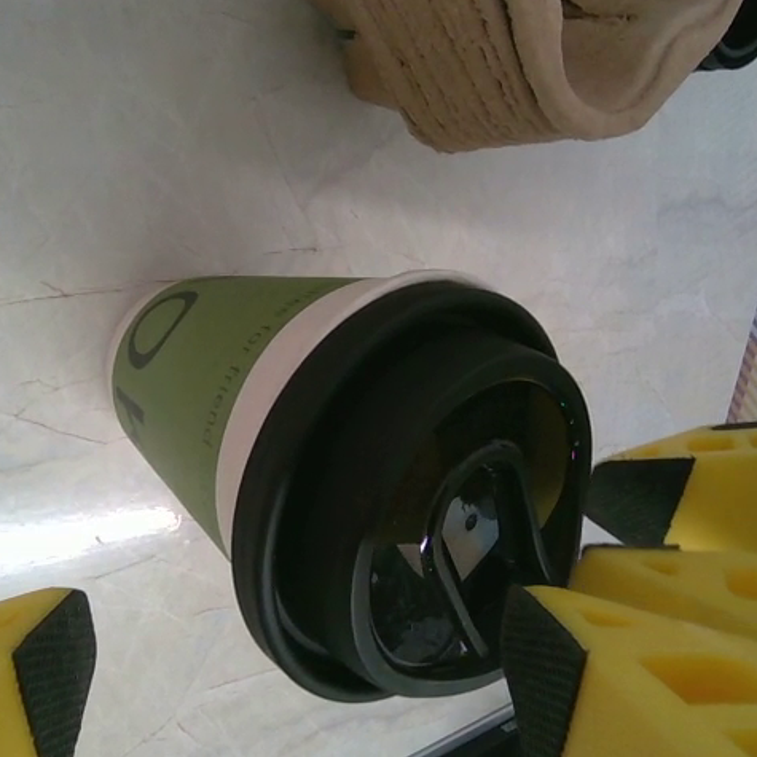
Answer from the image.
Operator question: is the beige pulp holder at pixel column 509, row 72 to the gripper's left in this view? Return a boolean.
False
